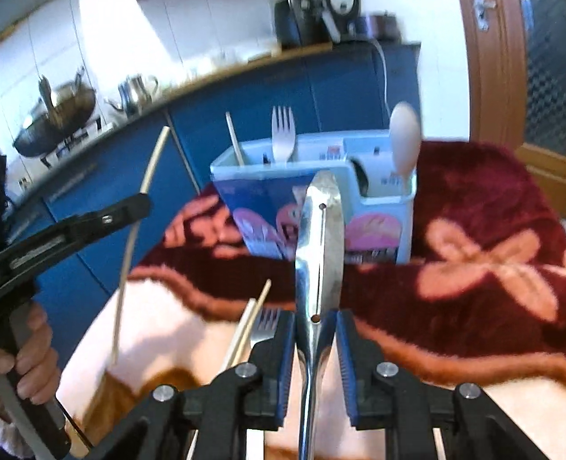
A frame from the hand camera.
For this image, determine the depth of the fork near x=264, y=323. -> The depth is 8.9 in.
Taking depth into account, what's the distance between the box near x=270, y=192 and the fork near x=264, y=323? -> Around 4.4 in.
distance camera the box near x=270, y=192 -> The depth is 9.1 in.
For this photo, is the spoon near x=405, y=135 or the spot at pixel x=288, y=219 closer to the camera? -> The spoon near x=405, y=135, by the look of it.
